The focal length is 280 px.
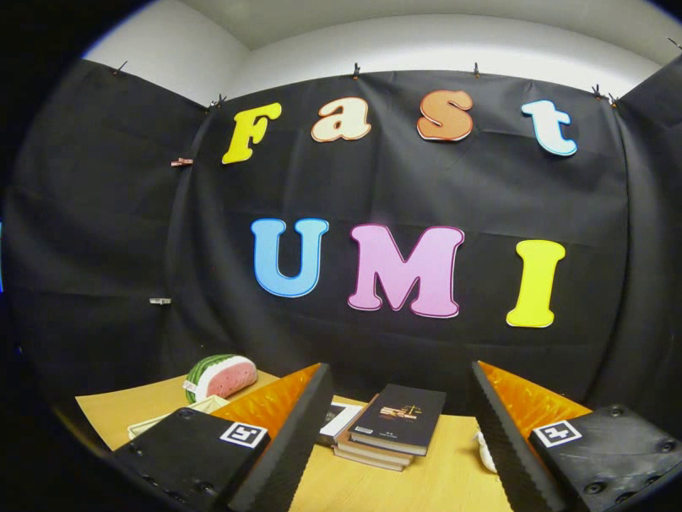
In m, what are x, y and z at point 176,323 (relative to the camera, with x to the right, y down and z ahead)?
(-0.837, 0.362, 1.161)

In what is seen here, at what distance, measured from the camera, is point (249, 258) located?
108.9 centimetres

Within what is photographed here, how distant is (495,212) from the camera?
75.4cm

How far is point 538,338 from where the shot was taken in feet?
2.225

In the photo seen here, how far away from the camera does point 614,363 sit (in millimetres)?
510

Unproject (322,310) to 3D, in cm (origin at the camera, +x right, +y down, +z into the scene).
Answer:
(-6.9, 21.7, 95.9)

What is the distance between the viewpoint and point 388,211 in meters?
0.881

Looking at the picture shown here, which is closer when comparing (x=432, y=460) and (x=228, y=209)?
(x=432, y=460)

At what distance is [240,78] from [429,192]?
1443 mm

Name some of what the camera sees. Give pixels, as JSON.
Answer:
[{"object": "wooden table", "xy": [381, 500]}]

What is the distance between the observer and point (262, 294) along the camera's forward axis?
3.485 ft

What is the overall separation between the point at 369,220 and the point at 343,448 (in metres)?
0.755

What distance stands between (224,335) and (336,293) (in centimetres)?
62.0

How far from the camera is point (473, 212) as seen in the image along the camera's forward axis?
778 millimetres

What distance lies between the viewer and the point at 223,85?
1.337 metres

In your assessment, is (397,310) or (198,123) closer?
(397,310)

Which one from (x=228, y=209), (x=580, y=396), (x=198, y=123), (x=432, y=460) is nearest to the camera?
(x=432, y=460)

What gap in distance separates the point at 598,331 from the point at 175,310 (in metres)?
1.778
